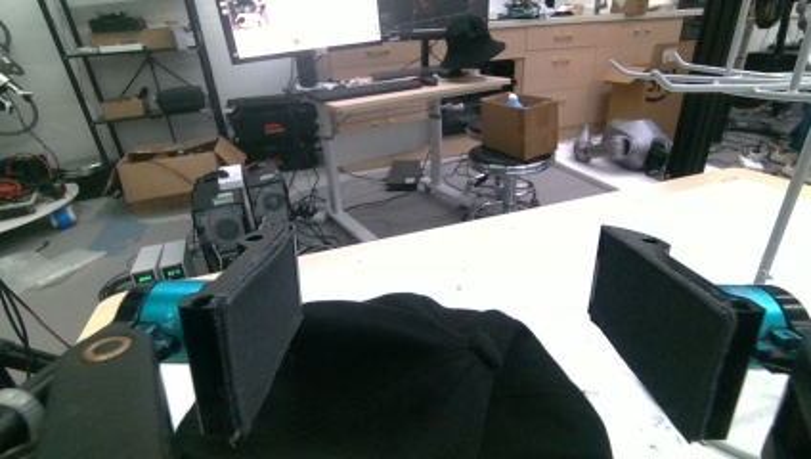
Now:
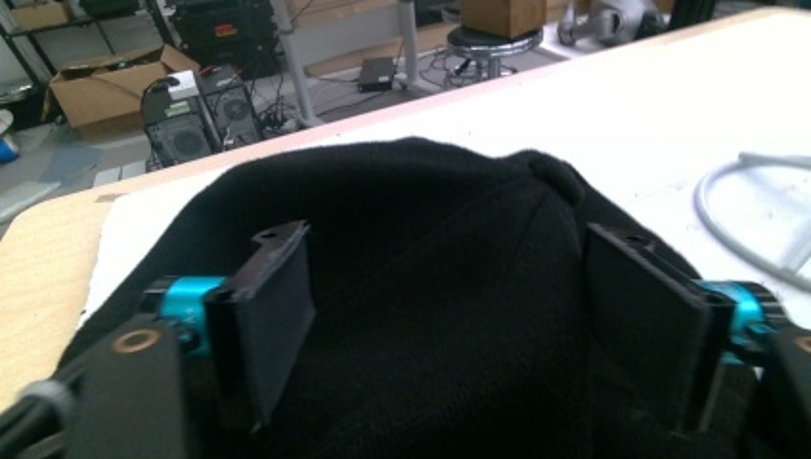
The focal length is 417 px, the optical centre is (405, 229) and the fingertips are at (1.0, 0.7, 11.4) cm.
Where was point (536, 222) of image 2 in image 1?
[461, 383]
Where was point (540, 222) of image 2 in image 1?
[463, 384]
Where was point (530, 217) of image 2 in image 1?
[459, 379]
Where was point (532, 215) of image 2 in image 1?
[460, 378]
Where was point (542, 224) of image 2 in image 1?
[464, 385]
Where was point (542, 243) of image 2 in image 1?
[462, 398]
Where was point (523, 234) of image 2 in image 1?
[452, 390]
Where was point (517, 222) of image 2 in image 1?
[451, 381]
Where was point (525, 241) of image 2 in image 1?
[452, 396]
